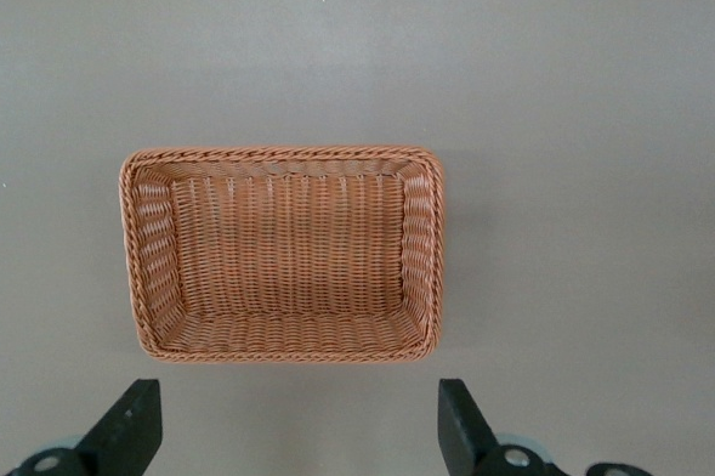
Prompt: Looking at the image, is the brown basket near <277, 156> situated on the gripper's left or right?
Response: Looks like left.

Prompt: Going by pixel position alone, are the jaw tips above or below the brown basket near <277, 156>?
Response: In the photo, the jaw tips are below the brown basket near <277, 156>.

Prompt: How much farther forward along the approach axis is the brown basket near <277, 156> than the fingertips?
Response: 325 millimeters ahead.

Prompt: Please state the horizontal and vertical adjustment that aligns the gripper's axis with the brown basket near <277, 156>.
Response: You'd move 44 millimeters to the left and 91 millimeters up.

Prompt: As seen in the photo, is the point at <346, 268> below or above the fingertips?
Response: In the photo, the point at <346, 268> is above the fingertips.

